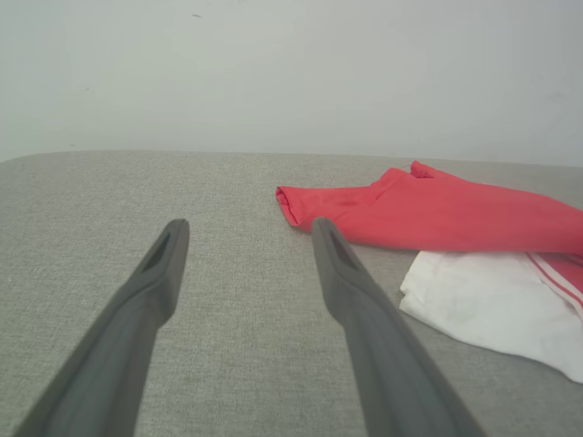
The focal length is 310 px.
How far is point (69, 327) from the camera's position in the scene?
0.625 feet

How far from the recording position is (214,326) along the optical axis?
0.661ft

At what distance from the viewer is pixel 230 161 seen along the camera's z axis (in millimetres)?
417

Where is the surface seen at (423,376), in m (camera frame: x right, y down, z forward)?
(0.024, 0.029, 0.059)

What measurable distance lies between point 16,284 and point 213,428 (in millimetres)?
182

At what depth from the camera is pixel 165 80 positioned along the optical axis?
1.718ft

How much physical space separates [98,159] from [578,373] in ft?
1.686

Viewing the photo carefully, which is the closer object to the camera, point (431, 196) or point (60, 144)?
point (431, 196)

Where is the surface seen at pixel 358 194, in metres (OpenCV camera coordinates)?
(0.067, -0.024, 0.323)

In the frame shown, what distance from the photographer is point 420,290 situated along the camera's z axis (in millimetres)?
232

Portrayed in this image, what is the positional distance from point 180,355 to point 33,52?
1.988 feet

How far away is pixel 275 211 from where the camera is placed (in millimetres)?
306

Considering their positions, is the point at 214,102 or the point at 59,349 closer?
the point at 59,349

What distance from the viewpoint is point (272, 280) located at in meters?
0.235

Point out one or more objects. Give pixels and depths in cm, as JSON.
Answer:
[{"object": "garment", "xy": [492, 221], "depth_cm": 27.2}]

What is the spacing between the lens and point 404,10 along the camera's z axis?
0.493m

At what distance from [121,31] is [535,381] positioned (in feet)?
2.142

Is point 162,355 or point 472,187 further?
point 472,187
